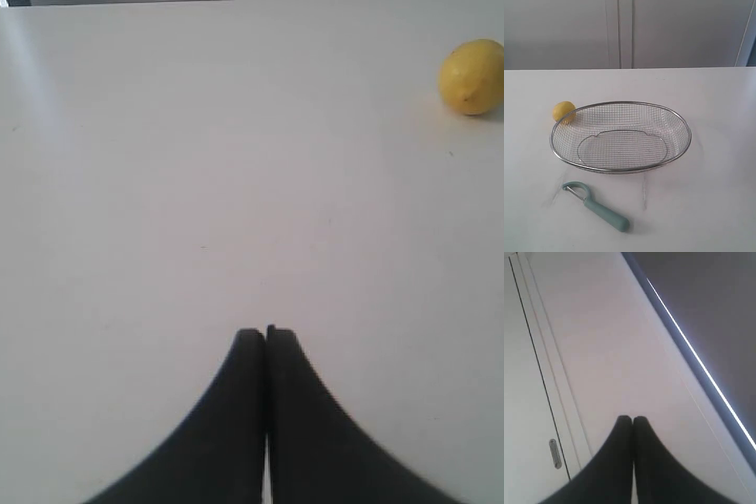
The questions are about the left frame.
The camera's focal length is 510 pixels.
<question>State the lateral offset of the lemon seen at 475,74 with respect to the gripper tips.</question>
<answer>About 0.153 m to the right, I think.</answer>
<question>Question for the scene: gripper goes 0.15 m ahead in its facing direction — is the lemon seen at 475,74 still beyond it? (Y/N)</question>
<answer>Y</answer>
